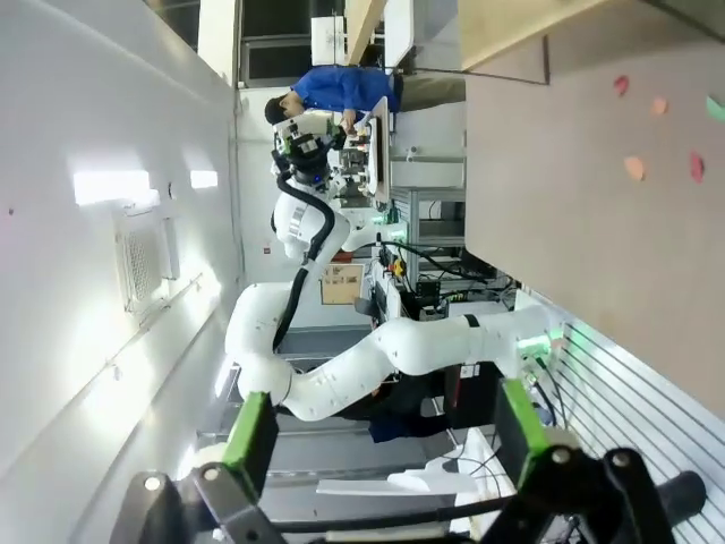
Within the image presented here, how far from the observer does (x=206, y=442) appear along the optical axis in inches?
133.53

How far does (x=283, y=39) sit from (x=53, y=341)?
5.21 metres

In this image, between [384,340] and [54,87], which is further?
[54,87]

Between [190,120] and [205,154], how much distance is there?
0.56m

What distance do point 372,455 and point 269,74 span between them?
16.798 ft

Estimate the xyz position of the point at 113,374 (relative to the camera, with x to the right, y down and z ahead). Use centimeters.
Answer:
(-153.6, 58.0, 214.5)

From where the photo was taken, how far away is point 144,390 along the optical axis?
8.285 ft

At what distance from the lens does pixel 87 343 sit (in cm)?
195.5

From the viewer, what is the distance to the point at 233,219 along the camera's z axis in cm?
538.0

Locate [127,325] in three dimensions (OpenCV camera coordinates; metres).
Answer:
(-1.612, 0.311, 2.460)

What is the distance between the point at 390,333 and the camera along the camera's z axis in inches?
34.02

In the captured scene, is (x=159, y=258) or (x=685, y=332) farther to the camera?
(x=159, y=258)

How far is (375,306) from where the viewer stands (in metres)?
2.91

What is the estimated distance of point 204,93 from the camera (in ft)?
13.13

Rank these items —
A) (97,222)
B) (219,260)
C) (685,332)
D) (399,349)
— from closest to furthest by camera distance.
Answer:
(685,332) < (399,349) < (97,222) < (219,260)

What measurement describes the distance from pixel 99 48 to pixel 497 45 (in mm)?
2661

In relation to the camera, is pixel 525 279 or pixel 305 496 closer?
pixel 525 279

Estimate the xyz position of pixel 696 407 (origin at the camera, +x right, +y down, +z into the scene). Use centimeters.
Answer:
(50.2, 19.2, 44.7)

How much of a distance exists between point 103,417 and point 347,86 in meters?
2.43

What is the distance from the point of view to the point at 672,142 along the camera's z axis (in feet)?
1.14

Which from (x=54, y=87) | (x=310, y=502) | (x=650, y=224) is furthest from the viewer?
(x=310, y=502)

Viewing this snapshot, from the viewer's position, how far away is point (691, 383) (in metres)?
0.34

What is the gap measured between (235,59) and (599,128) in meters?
5.51
